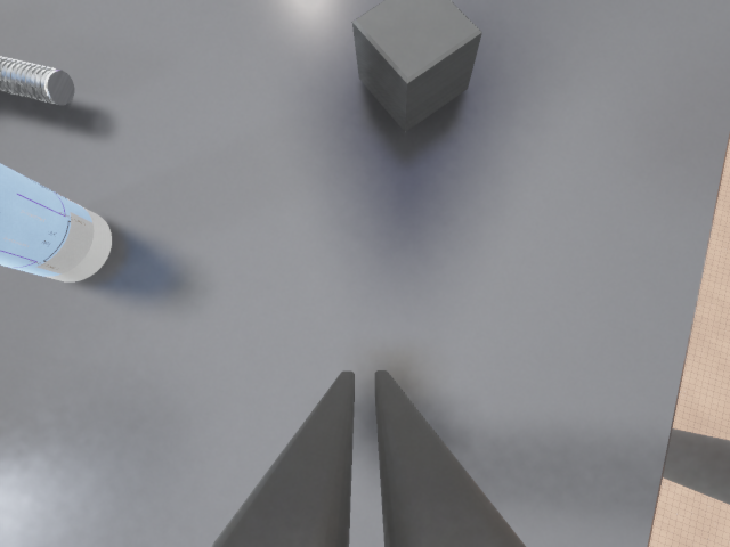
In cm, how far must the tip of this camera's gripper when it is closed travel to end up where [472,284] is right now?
11.3

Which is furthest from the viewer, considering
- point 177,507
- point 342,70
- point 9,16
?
point 9,16

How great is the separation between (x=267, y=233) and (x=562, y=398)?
17.5 cm

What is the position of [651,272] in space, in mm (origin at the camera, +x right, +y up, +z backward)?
(147, 0, -217)

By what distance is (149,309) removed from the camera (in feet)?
0.76

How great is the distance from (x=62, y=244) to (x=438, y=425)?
0.20 m

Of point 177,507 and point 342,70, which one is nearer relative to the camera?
point 177,507

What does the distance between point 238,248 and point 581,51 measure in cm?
22.8

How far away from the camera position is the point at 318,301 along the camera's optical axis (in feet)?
0.74

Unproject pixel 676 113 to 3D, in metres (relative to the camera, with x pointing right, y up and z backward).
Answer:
(0.173, 0.089, -0.235)

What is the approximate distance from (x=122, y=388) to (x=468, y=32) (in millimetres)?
250

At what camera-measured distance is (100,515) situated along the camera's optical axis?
0.21 m

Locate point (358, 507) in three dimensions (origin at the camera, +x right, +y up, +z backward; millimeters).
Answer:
(-3, -111, -202)

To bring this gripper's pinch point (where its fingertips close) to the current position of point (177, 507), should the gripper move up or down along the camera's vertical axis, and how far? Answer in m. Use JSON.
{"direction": "down", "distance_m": 0.082}

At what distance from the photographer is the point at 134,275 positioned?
0.775 ft

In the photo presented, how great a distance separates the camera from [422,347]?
21.7 cm

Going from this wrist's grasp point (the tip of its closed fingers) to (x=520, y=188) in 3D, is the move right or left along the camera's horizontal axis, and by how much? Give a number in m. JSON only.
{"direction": "right", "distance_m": 0.085}

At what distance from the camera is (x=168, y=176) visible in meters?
0.25

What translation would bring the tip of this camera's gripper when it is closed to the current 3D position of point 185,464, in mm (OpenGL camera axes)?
(-89, -62, -83)

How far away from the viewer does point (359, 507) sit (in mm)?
202

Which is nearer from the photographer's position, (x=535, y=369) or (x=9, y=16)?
(x=535, y=369)

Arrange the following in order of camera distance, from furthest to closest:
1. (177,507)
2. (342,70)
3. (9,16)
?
(9,16) → (342,70) → (177,507)

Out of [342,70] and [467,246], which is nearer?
[467,246]

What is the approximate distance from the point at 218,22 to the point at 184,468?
0.26 metres

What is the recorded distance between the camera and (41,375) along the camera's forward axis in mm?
227

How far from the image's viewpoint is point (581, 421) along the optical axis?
0.20m

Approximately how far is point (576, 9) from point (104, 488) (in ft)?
1.22
